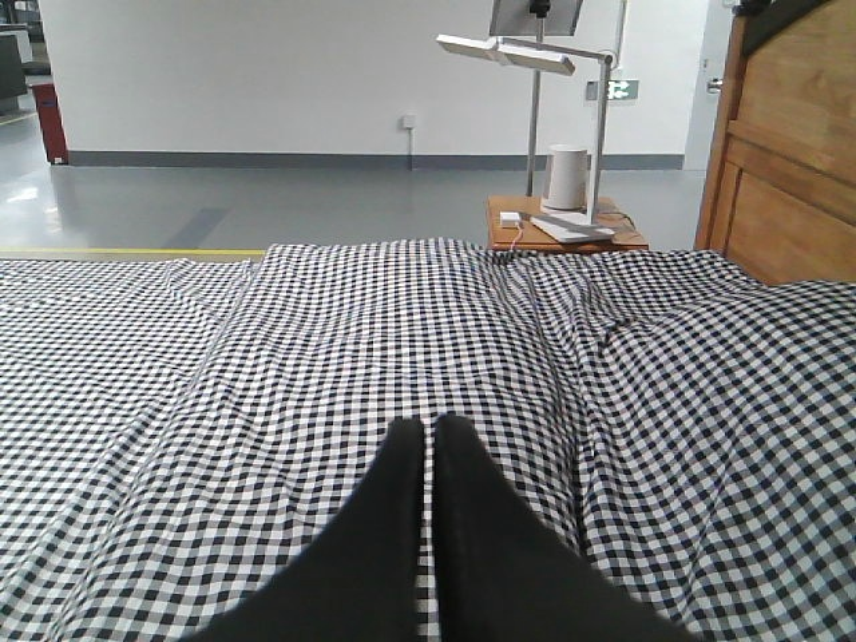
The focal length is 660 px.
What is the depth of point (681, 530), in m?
0.708
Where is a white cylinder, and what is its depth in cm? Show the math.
Position in the image: (566, 177)
Opposite edges: (564, 210), (568, 146)
Span in pixels = √((568 − 564)² + (210 − 146)²) = 64 px
True span ≈ 18.3 cm
Depth = focal length × true span / span in pixels = 660 × 18.3 / 64 = 188.7 cm
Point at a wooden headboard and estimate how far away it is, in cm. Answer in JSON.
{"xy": [788, 161], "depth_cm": 117.7}
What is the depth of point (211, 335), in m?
1.199
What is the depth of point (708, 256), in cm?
146.2
